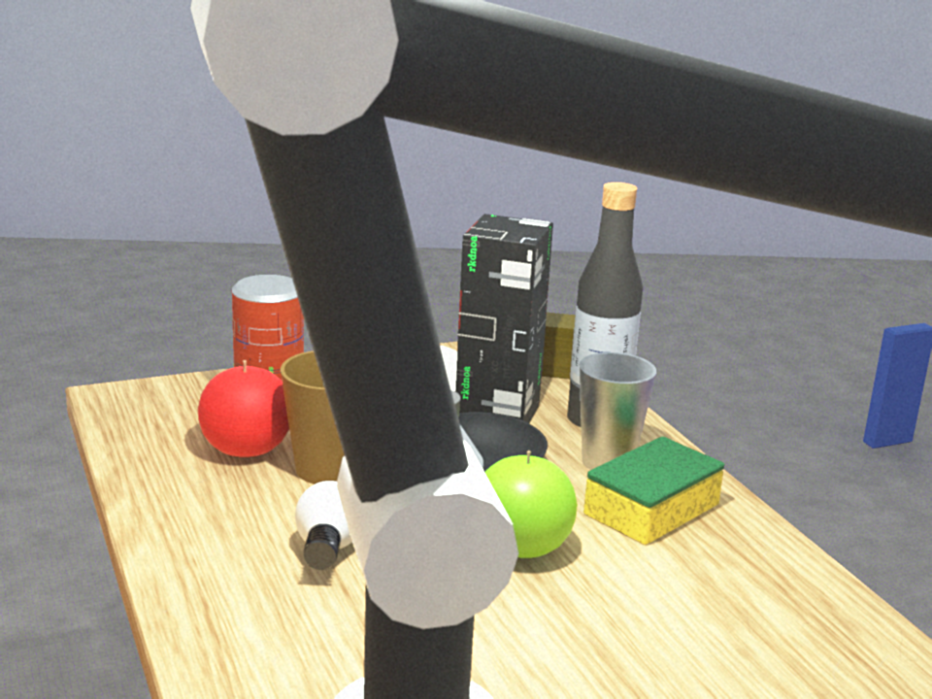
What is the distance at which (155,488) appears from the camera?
3.510ft

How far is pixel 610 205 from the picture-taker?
1.141 metres

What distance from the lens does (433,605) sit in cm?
67.9

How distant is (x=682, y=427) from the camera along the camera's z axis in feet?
8.699

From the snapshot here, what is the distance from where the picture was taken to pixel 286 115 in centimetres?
55.7

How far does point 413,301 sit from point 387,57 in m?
0.127

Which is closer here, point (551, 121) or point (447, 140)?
point (551, 121)

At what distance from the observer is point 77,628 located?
6.296 ft

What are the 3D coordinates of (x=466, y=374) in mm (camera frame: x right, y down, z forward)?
(0, 23, 1182)

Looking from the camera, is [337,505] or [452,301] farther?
[452,301]

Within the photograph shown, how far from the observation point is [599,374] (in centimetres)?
114.6

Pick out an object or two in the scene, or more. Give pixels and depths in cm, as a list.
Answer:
- bottle [608, 290]: 115.5 cm
- bulb [321, 525]: 95.5 cm

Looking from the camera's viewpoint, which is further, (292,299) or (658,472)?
(292,299)

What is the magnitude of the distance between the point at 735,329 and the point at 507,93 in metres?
2.663

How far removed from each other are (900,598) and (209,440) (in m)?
1.407

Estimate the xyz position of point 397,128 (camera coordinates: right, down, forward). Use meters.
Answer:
(-0.189, -0.608, 3.509)

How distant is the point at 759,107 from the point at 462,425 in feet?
1.892

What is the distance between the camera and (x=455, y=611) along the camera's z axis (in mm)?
684
